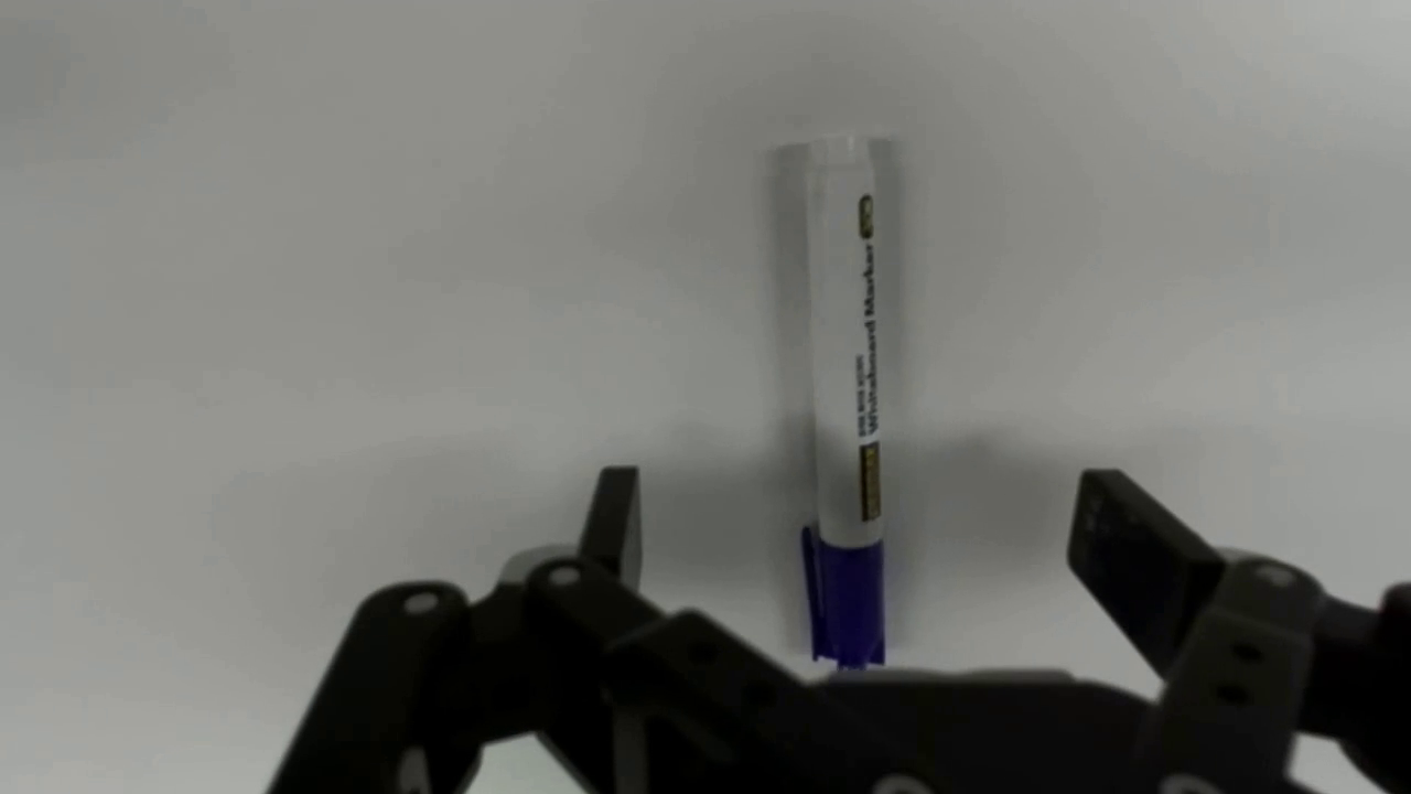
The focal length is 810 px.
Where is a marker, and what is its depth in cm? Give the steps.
Position in the image: (844, 533)
Endpoints: (814, 403), (877, 402)
Apparent size = √((877 - 814)² + (403 - 402)²) = 63 px
Physical size ≈ 1.5 cm
Depth = focal length · physical size / apparent size = 810 · 1.5 / 63 = 19.3 cm
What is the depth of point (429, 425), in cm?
20.6
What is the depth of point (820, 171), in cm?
18.2
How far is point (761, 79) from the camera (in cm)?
18.0
